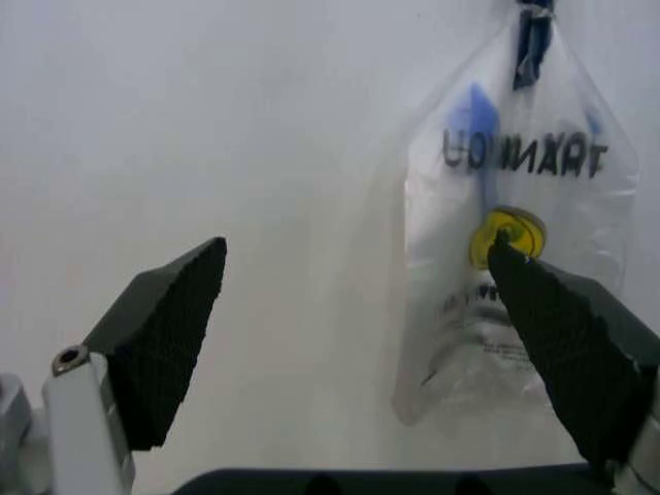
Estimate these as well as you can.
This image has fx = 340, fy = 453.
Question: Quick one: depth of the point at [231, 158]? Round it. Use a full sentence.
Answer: The camera sees the point at [231, 158] at a depth of 38cm.

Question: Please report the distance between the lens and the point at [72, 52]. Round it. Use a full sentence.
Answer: The camera sees the point at [72, 52] at a depth of 34cm.

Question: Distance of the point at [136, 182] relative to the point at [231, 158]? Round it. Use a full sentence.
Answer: The point at [231, 158] and the point at [136, 182] sit about 11cm from each other.

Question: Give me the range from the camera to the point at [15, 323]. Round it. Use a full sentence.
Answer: From where the picture was taken, the point at [15, 323] is about 40cm away.

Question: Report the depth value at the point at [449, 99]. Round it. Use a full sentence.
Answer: The camera depth at the point at [449, 99] is 36cm.

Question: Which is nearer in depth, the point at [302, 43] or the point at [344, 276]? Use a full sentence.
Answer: Of the two, the point at [302, 43] and the point at [344, 276], the one nearest the camera is the point at [302, 43].

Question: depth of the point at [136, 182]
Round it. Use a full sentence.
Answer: Relative to the camera, the point at [136, 182] sits at a depth of 38cm.

